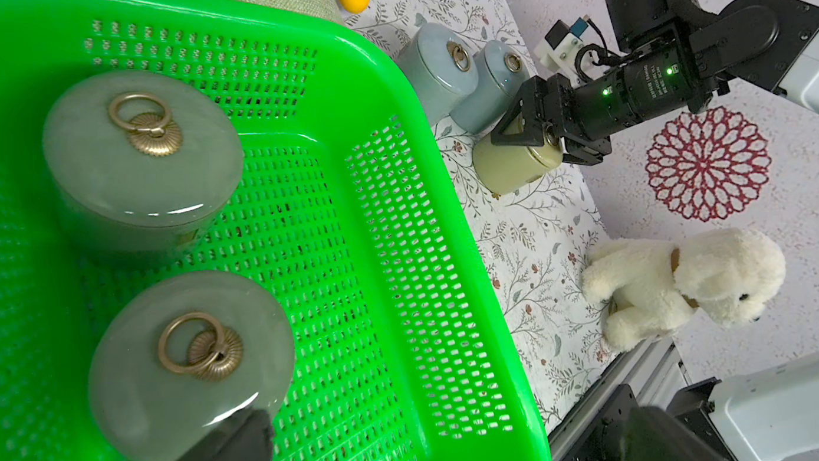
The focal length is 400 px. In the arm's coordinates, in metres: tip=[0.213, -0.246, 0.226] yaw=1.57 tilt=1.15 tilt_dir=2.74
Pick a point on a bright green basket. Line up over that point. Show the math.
Bright green basket: at (413, 449)
Where the gripper would land: (223, 441)
Error right in the picture ≈ 0.138 m
Error up in the picture ≈ -0.004 m
Picture right, in the arm's axes = (cos(yaw), sin(yaw)) = (cos(1.57), sin(1.57)) = (0.001, 1.000)
Picture up, in the arm's axes = (-sin(yaw), cos(yaw)) = (-1.000, 0.001)
Move = error right · picture right + error up · picture up = 0.138 · (0.001, 1.000) + (-0.004) · (-1.000, 0.001) = (0.004, 0.138) m
Target = tip + move = (0.213, -0.246) + (0.004, 0.138) = (0.217, -0.108) m
Distance to move = √(0.004² + 0.138²) = 0.138 m
Lined up before moving (within 0.02 m)? 0.138 ≥ 0.02, so no
